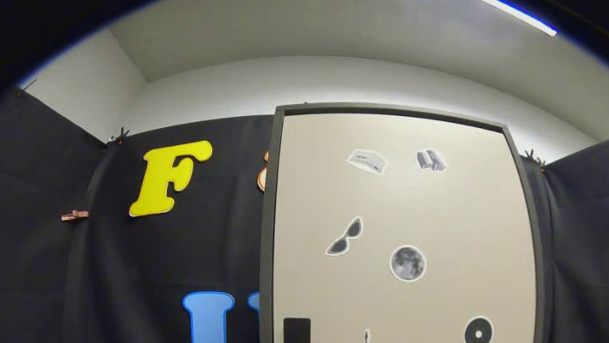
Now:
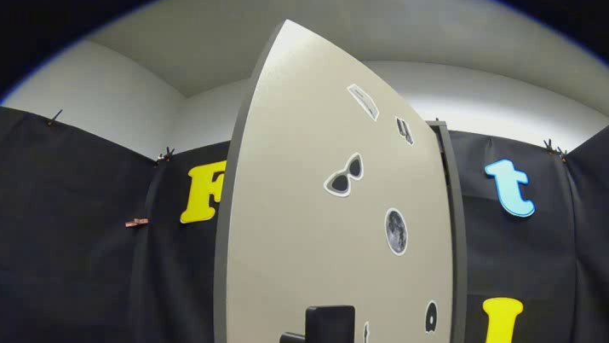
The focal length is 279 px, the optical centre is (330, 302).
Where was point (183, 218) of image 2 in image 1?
[133, 210]
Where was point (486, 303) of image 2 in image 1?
hidden
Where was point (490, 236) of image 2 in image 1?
hidden
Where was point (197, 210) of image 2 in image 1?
[150, 201]
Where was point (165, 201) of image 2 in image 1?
[112, 190]
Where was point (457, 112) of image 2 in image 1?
hidden
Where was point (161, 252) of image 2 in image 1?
[102, 254]
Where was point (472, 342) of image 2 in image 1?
out of view
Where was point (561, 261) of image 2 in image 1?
hidden
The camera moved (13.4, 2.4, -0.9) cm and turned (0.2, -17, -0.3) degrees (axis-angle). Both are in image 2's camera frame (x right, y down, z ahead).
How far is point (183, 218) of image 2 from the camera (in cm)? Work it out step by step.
Match in image 1: (133, 210)
Lens distortion: too large to triangulate
Depth by eye ≈ 96.1 cm
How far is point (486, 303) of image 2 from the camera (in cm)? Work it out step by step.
Match in image 1: hidden, so can't triangulate
Depth by eye ≈ 88.6 cm
